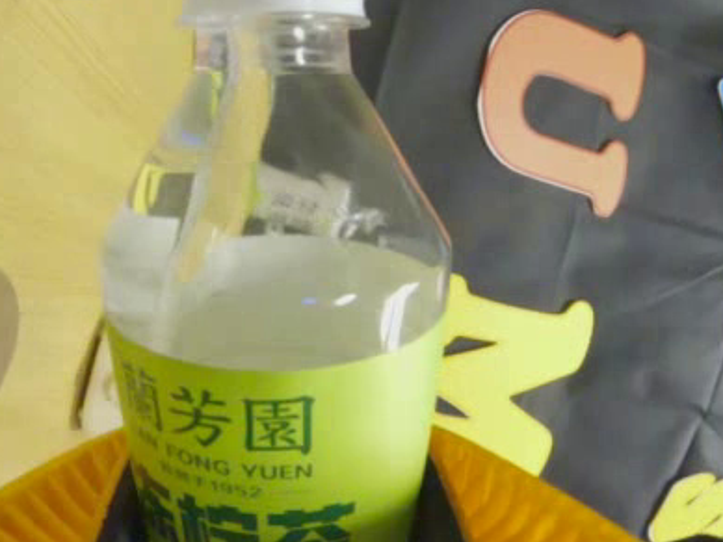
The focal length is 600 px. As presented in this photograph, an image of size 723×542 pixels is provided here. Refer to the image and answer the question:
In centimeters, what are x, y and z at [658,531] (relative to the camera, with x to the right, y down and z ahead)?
(60.0, 61.3, 96.7)

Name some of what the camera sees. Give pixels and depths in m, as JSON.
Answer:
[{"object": "bottle", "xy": [274, 325], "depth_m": 0.085}]

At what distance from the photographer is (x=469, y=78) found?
80.1 centimetres

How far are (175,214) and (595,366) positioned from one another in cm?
92.2

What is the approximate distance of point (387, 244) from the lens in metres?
0.092

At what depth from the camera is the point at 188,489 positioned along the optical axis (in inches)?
3.77

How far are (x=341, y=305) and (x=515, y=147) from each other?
0.800 meters

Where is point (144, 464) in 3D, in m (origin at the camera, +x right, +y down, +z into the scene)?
(-0.039, 0.043, 0.102)

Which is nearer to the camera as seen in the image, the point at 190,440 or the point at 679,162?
the point at 190,440

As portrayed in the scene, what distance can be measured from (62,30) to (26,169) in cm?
10.3

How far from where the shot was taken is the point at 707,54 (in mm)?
891

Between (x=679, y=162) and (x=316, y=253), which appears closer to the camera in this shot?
(x=316, y=253)

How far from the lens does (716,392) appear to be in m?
0.961

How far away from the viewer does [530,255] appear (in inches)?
33.47

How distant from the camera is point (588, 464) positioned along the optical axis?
910 millimetres

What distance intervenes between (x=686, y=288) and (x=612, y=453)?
0.340 meters

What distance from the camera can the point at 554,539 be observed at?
0.304ft

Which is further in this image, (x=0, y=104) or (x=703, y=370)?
(x=703, y=370)
